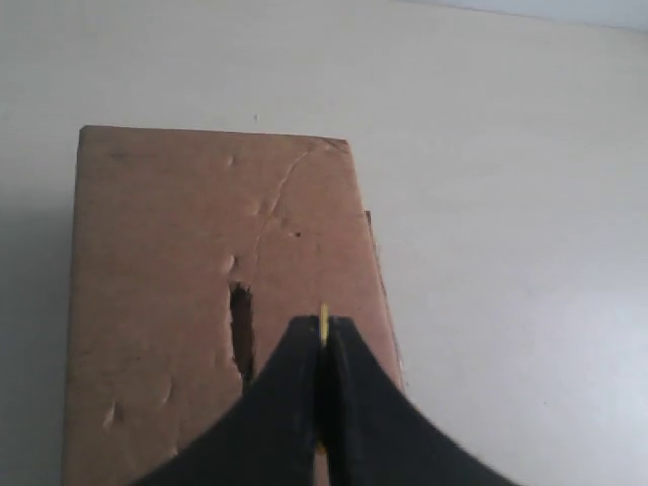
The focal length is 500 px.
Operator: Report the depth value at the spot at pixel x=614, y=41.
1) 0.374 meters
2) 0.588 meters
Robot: 2
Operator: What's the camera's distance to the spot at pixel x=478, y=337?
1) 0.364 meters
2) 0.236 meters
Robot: 1
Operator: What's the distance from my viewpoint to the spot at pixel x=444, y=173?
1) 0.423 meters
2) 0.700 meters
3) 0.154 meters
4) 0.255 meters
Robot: 1
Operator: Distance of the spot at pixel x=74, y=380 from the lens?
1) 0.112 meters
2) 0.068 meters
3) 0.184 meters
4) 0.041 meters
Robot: 3
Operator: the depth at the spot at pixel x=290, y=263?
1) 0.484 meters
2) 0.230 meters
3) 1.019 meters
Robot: 2
